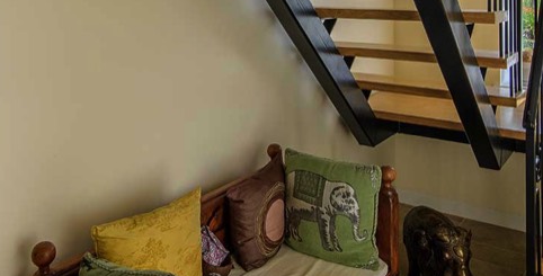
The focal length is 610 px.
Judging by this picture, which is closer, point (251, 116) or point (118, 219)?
point (118, 219)

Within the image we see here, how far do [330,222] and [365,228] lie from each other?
0.14m

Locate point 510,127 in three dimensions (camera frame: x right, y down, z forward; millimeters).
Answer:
(1231, -62, 3238)

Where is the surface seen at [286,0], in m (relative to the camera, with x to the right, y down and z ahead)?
(0.06, -0.59, 2.56)

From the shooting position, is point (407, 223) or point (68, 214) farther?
point (407, 223)

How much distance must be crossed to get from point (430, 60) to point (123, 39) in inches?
52.7

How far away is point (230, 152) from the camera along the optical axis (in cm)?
274

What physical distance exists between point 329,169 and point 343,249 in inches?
12.7

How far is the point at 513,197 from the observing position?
4.11 m

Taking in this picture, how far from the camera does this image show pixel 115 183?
83.7 inches

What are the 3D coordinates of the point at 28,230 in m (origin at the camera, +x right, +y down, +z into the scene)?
(-0.75, 0.28, 1.85)

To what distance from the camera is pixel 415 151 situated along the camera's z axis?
174 inches

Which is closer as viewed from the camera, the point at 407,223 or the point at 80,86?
the point at 80,86

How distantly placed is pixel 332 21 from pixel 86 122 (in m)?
1.57

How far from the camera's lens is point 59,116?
188 centimetres

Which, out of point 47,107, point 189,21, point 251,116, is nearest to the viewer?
point 47,107

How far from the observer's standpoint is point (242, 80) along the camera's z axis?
2752 millimetres

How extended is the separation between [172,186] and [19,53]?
88 cm

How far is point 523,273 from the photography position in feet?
11.6

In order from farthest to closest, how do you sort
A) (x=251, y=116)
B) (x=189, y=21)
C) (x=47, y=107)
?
(x=251, y=116), (x=189, y=21), (x=47, y=107)

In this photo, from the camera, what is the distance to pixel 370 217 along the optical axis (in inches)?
97.5

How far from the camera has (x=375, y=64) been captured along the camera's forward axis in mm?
4249

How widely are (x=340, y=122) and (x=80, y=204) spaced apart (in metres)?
2.00
